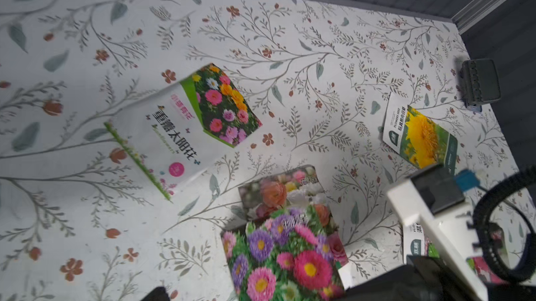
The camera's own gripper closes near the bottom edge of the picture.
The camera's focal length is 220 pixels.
| fingertip plane to the sunflower packet located at (x=420, y=141) | 33.1 cm |
| fingers-to-mixed-bloom seed packet located at (x=180, y=128) vertical offset, tool frame | up: 1.2 cm |
| the mixed-bloom seed packet located at (x=180, y=128) side relative to gripper (left/right) | left |
| the mixed-bloom seed packet located at (x=180, y=128) range from camera | 26.4 cm |
| lateral gap from the fingertips to the sunflower packet located at (x=420, y=141) | right: 26.8 cm |
